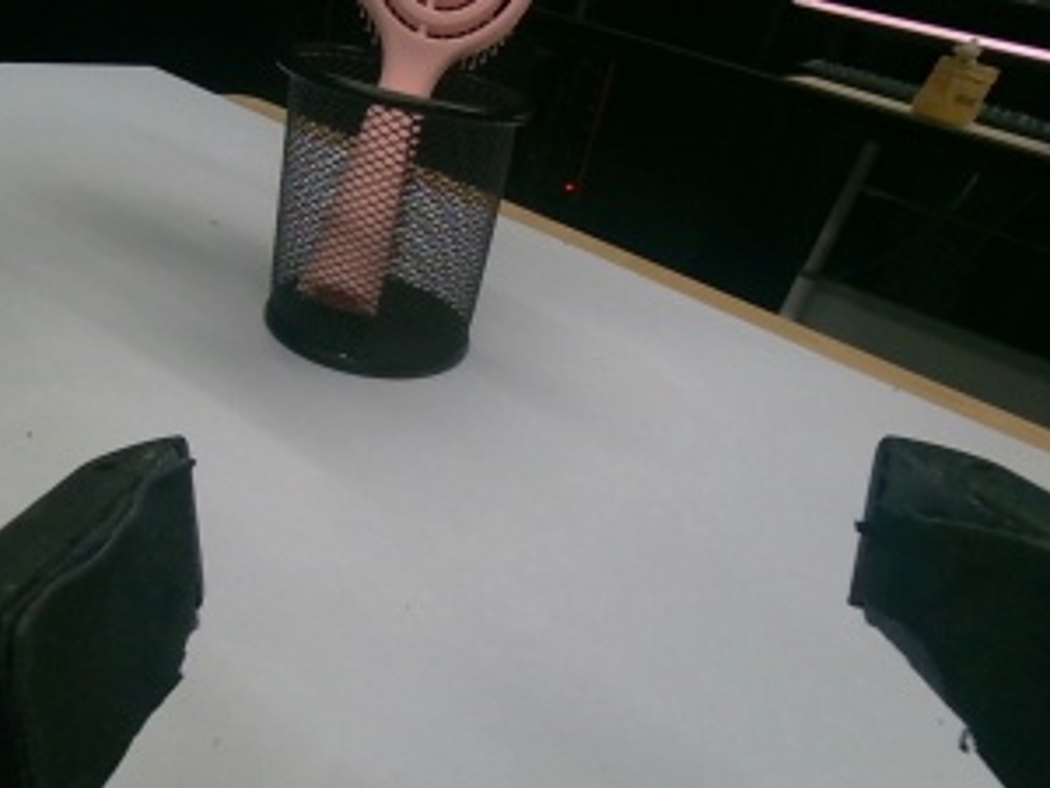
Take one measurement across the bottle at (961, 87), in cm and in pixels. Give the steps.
Actual size ≈ 7.8 cm
Endpoints: (936, 70), (983, 101)
Size in pixels = √((983 - 936)² + (101 - 70)²) = 56 px
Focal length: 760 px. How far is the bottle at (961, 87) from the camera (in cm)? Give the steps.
Distance from the camera = focal length · actual size / size in pixels = 760 · 7.8 / 56 = 105.9 cm
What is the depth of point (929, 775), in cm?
17.8
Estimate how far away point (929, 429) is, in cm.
34.9
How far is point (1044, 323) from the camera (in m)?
1.43
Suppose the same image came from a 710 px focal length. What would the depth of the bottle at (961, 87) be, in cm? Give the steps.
Distance from the camera = focal length · actual size / size in pixels = 710 · 7.8 / 56 = 98.9 cm
